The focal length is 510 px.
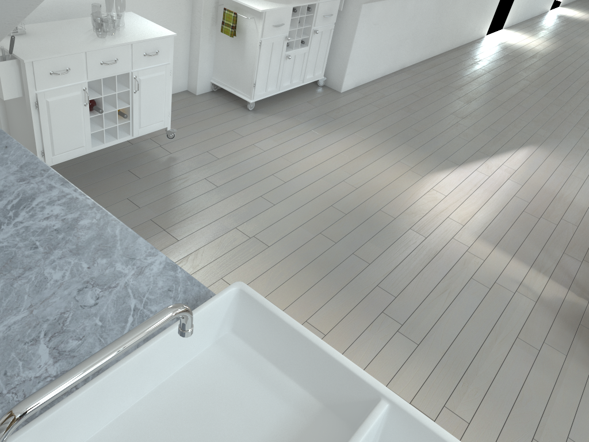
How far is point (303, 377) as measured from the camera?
1.35 m

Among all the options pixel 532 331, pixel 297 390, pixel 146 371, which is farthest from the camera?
pixel 532 331

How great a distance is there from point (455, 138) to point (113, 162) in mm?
3154

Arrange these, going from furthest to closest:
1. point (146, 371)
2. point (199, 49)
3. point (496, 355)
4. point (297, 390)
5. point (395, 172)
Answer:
1. point (199, 49)
2. point (395, 172)
3. point (496, 355)
4. point (297, 390)
5. point (146, 371)

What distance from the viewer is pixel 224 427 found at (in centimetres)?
123

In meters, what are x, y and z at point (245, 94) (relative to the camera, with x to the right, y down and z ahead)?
(-0.44, -0.99, 4.57)

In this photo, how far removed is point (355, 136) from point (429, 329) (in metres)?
2.20

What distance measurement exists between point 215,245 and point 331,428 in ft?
6.28

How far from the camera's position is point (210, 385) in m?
1.31

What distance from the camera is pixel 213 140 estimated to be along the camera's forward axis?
161 inches

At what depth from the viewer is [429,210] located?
3.82 metres

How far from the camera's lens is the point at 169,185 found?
3494 millimetres

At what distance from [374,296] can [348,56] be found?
2.99 m

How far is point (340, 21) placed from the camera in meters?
5.06

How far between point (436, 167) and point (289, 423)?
3465 mm

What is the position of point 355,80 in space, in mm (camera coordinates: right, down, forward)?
(653, -1342, 5485)

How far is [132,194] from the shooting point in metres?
3.33

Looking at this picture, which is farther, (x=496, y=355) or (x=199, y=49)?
(x=199, y=49)

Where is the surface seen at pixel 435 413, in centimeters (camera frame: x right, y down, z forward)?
(66, 98, 240)

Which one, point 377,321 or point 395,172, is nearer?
point 377,321

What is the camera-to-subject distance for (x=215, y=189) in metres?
3.55

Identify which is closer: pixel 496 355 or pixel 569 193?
pixel 496 355

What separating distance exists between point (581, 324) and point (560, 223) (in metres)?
1.13
